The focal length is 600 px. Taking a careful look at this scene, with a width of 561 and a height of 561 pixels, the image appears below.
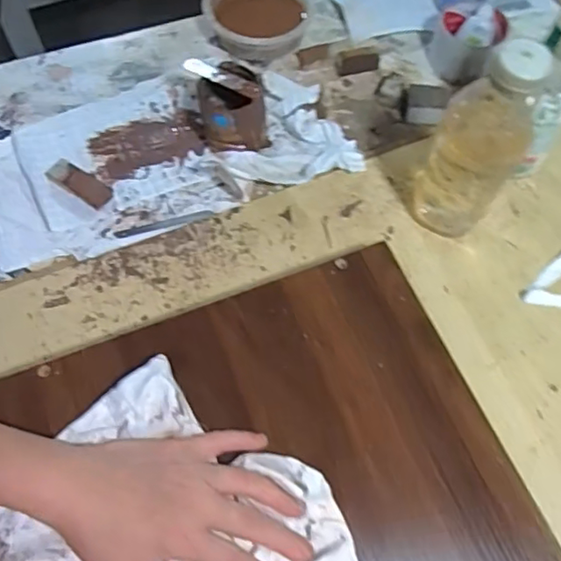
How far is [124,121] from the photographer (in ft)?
2.173

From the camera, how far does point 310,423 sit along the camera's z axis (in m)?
0.461

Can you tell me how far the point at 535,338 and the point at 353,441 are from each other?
21.0 cm

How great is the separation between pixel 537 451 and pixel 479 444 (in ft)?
0.260

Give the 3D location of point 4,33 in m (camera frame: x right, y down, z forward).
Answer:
(-0.667, -0.598, 1.464)

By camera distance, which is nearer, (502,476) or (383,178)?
(502,476)

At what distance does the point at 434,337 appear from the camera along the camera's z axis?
489mm

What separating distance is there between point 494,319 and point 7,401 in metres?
0.419

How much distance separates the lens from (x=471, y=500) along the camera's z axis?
1.437 feet

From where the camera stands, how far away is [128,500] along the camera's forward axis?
1.260ft

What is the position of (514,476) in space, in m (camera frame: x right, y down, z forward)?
(0.175, 0.147, 0.440)

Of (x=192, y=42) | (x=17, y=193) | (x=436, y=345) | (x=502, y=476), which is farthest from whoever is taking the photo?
(x=192, y=42)

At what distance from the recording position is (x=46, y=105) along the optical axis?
2.173ft

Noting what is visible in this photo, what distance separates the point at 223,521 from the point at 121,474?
0.074m

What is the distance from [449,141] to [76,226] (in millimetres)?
362

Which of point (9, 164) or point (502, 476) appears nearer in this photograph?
point (502, 476)

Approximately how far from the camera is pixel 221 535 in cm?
39.1

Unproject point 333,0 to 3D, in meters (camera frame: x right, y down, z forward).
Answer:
(0.068, -0.357, 0.757)

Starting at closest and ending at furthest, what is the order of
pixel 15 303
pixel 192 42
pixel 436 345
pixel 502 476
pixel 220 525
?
pixel 220 525 → pixel 502 476 → pixel 436 345 → pixel 15 303 → pixel 192 42

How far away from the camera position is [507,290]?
21.99 inches

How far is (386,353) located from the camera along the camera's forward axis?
0.480m

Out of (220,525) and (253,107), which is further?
(253,107)

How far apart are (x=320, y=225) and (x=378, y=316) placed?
0.133 m
